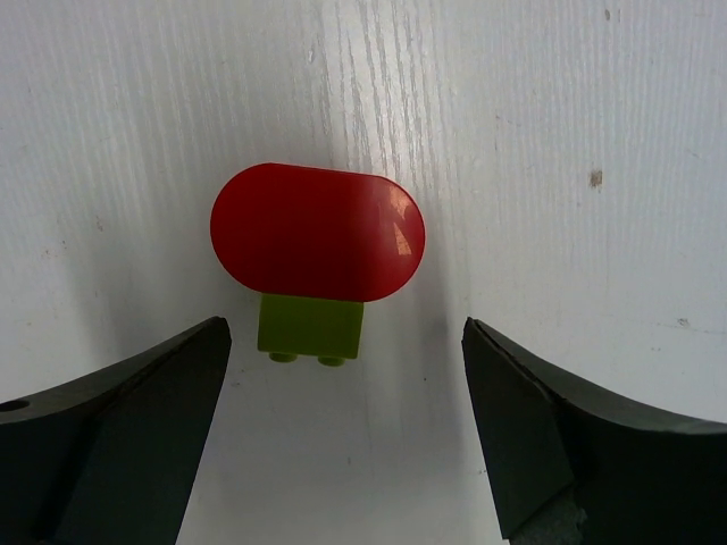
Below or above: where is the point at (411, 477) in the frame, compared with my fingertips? below
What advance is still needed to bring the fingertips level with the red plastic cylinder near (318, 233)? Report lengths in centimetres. 1.2
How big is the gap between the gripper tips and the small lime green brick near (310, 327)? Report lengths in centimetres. 1.5
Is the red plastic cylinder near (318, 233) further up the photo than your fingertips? yes
